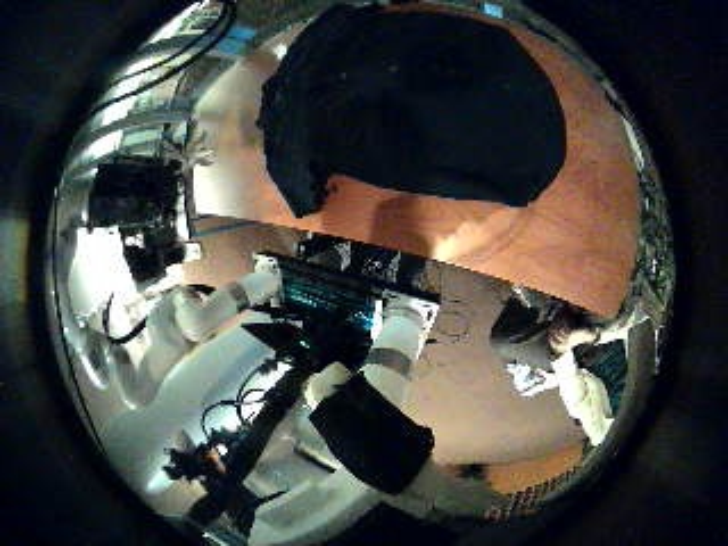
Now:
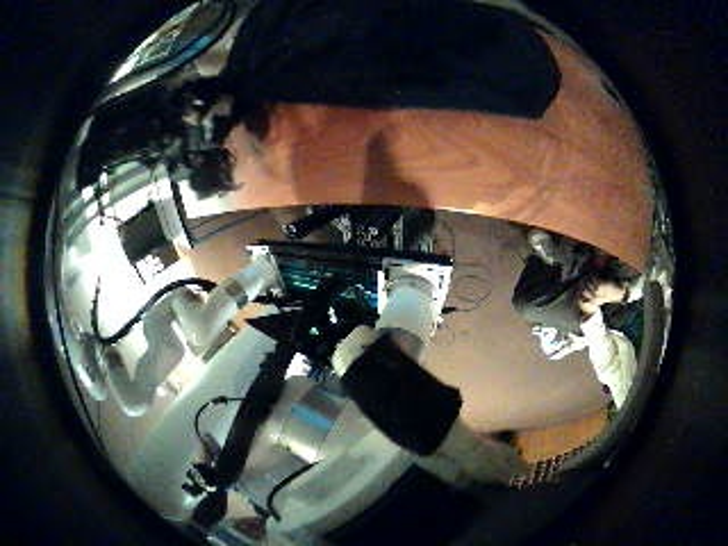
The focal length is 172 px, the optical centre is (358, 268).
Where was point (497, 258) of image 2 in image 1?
[479, 297]
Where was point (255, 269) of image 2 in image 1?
[260, 277]
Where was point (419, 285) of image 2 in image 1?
[412, 316]
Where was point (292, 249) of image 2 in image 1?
[296, 265]
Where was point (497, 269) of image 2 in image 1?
[478, 308]
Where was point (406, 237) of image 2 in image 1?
[400, 270]
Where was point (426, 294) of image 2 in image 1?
[417, 325]
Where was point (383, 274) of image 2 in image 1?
[381, 302]
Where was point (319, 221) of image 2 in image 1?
[326, 245]
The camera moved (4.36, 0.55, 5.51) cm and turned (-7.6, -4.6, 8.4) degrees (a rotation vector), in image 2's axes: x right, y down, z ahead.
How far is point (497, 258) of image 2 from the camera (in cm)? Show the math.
Match in image 1: (479, 297)
Lens distortion: too large to triangulate
Estimated depth ≈ 85.0 cm
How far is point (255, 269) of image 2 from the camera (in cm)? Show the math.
Match in image 1: (260, 277)
Lens distortion: too large to triangulate
Estimated depth ≈ 47.5 cm
